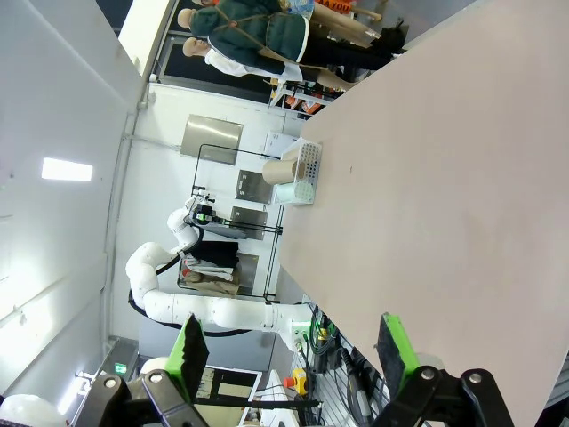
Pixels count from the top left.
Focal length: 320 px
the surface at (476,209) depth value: 35.5 centimetres
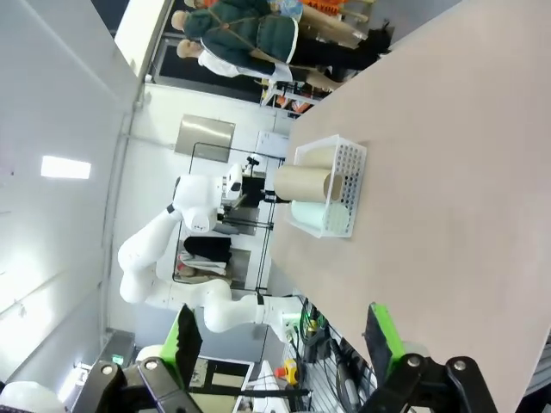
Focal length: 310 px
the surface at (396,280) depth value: 46.8 centimetres
